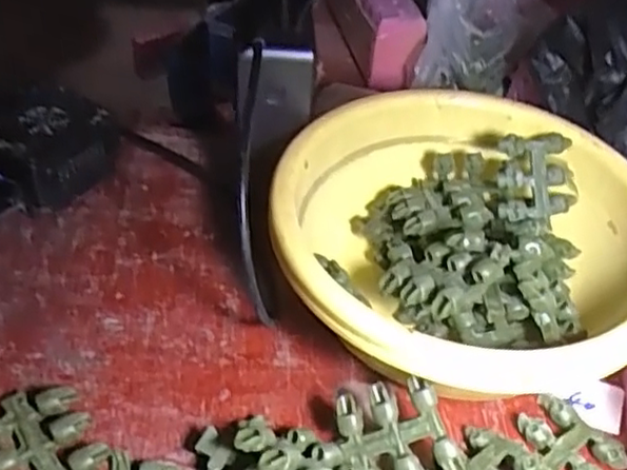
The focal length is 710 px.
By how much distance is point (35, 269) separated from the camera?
0.450 m

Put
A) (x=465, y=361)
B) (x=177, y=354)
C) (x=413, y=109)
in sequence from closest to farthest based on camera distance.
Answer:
(x=465, y=361)
(x=177, y=354)
(x=413, y=109)

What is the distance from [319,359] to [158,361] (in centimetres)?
9.3

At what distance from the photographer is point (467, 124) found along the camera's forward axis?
19.09 inches

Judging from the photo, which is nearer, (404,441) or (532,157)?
(404,441)

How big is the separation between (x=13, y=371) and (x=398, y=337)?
220 millimetres

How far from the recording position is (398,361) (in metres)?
0.335

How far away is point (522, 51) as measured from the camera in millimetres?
603

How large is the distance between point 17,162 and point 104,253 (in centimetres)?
7.8

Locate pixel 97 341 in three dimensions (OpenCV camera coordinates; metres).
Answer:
(-0.125, 0.063, 0.417)

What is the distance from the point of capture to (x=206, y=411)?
1.283ft

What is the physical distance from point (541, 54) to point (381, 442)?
1.117ft

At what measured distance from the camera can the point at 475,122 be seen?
48.4cm

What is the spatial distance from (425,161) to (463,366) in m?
0.201

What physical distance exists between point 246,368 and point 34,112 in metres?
0.229

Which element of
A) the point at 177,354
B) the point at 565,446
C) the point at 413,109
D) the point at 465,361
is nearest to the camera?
the point at 465,361

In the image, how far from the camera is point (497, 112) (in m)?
0.478

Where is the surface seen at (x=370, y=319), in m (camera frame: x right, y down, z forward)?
(0.028, 0.041, 0.339)

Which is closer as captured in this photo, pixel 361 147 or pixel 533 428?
pixel 533 428

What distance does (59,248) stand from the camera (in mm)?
468

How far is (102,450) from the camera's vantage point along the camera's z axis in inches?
14.10

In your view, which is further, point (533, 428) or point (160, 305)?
point (160, 305)

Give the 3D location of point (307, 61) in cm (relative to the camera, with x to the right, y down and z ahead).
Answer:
(-0.3, -10.2, 42.4)
